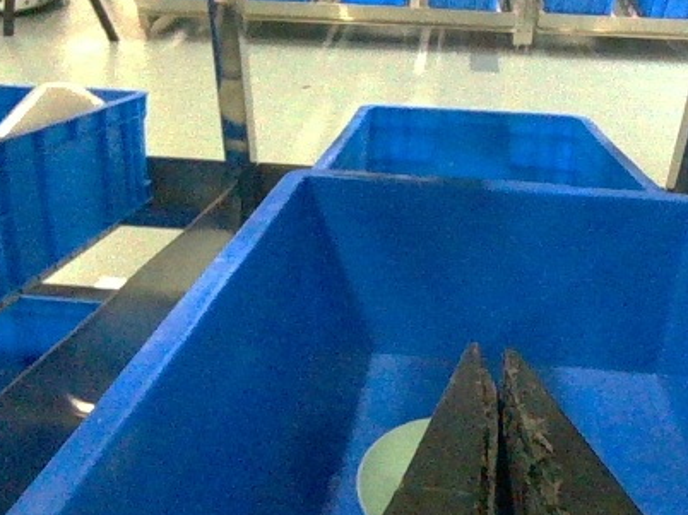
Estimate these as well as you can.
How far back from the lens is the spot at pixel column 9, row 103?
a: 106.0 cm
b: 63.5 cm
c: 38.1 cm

a

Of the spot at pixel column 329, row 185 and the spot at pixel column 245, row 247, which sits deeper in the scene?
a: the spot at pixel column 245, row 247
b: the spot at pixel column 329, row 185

b

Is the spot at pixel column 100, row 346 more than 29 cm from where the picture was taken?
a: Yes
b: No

a

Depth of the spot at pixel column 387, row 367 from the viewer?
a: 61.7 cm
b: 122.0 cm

a

